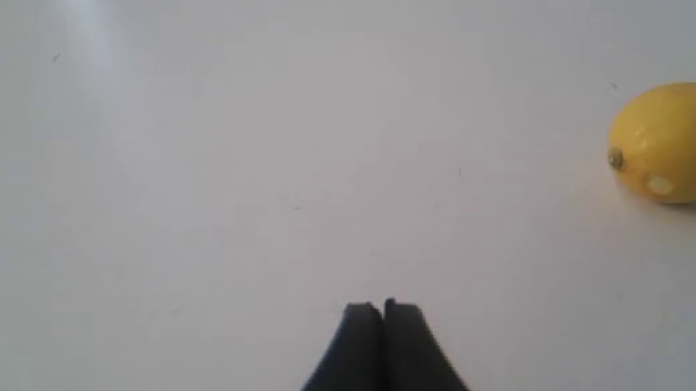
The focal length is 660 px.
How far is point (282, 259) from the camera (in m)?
0.302
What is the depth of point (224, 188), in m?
0.340
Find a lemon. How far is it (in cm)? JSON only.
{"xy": [681, 140], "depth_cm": 28.6}
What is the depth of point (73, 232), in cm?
32.0
